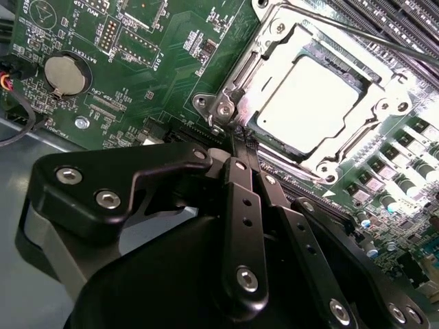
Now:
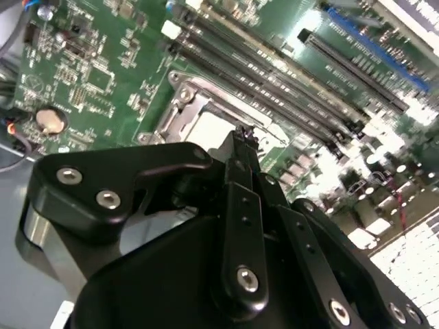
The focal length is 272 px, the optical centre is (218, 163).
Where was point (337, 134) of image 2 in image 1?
out of view
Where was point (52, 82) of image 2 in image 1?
[71, 11]
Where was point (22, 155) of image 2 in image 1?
[22, 128]
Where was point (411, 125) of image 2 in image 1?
out of view
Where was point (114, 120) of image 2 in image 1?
[160, 74]
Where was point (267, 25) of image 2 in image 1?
out of view
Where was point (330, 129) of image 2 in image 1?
out of view
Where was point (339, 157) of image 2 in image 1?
out of view
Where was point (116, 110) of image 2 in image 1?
[166, 58]
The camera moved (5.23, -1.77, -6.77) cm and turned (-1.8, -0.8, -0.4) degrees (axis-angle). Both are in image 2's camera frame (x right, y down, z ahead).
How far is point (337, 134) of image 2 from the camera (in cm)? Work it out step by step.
In image 1: out of view, so can't triangulate
Depth by eye ≈ 20.2 cm
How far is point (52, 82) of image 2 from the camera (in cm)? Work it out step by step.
In image 1: (71, 11)
Lens distortion: small
Without the rotation = (71, 11) rotated by (1.8, 0.8, 0.4) degrees = (74, 0)
Shift in y = 0 - 82 = -82 px
Pixels from centre = 0 - 163 = -163 px
Depth = (focal length * move down - pixels from centre * move ahead) / shift = (272 * (-1.77) - (-163) * (-6.77)) / (-82) = (-481.44 - 1103.51) / (-82) = -1584.95 / (-82) = 19.3 cm
